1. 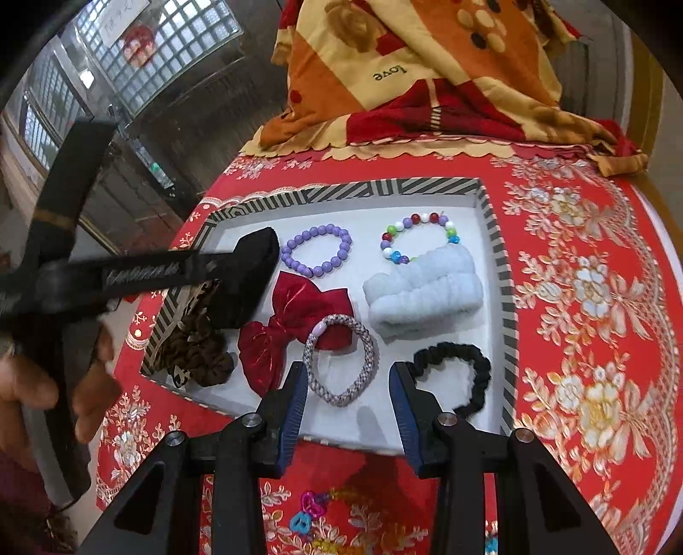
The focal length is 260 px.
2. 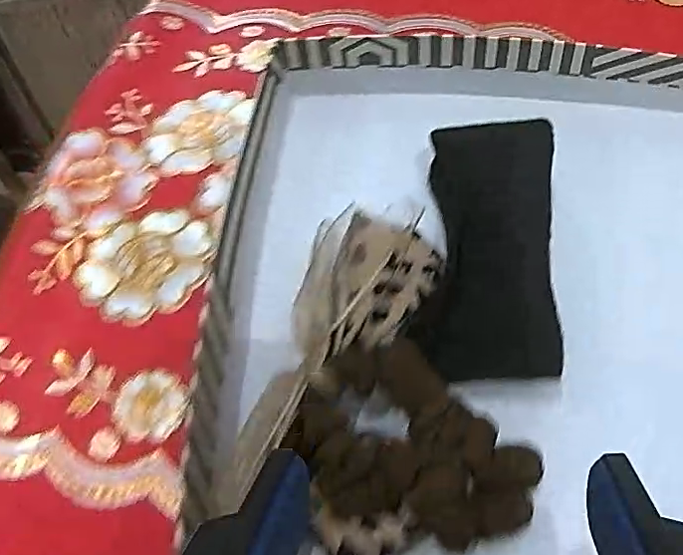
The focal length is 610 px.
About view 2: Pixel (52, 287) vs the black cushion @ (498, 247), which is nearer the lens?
The black cushion @ (498, 247)
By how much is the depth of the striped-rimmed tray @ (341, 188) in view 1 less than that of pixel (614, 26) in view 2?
6.6 cm
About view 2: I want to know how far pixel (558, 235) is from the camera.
Approx. 24.2 cm
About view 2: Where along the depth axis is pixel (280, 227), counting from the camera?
Approx. 26.1 cm
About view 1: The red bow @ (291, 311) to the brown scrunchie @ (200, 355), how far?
Approx. 9.7 cm
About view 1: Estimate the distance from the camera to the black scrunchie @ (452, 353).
Approx. 16.5 cm
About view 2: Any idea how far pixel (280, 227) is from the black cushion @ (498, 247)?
Approx. 9.7 cm
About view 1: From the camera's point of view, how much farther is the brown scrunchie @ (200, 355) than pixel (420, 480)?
Approx. 6.9 cm
